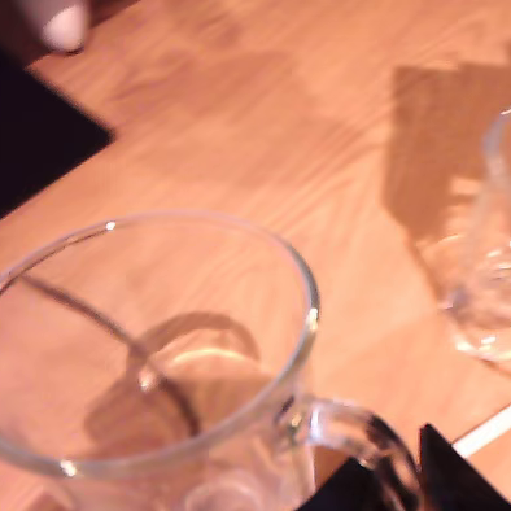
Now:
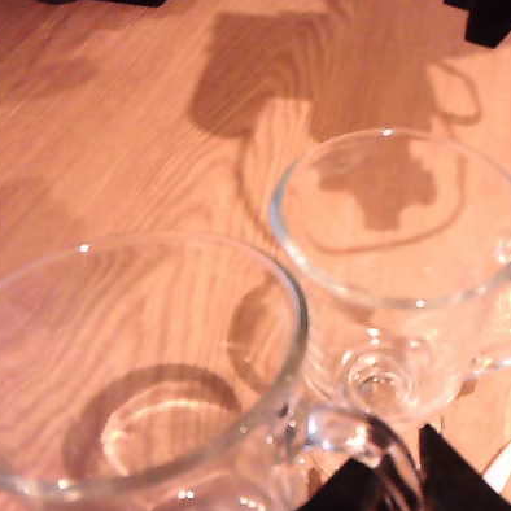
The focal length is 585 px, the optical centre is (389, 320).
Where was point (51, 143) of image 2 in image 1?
[302, 26]
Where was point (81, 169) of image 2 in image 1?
[321, 54]
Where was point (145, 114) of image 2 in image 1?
[378, 18]
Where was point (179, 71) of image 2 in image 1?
out of view
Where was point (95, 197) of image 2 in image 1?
[327, 81]
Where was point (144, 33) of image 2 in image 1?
out of view
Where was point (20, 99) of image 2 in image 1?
out of view
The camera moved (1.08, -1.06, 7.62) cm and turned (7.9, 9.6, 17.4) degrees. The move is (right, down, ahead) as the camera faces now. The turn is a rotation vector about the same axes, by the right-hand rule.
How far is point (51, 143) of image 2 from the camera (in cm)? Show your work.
In image 1: (302, 26)
Lens distortion: small
Corrected for the turn = (302, 26) rotated by (-7.9, -9.6, -17.4) degrees = (134, 161)
Shift in x = 134 - 51 = 83 px
Pixels from centre = 134 - 389 = -255 px
Depth = (focal length · move right - pixels from centre · move ahead) / shift = (585 · 1.08 - (-255) · 7.62) / 83 = (631.8 - (-1943.1)) / 83 = 2574.9 / 83 = 31.0 cm
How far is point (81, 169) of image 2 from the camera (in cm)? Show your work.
In image 1: (321, 54)
Lens distortion: small
Corrected for the turn = (321, 54) rotated by (-7.9, -9.6, -17.4) degrees = (161, 182)
Shift in x = 161 - 81 = 80 px
Pixels from centre = 161 - 389 = -228 px
Depth = (focal length · move right - pixels from centre · move ahead) / shift = (585 · 1.08 - (-228) · 7.62) / 80 = (631.8 - (-1737.36)) / 80 = 2369.16 / 80 = 29.6 cm
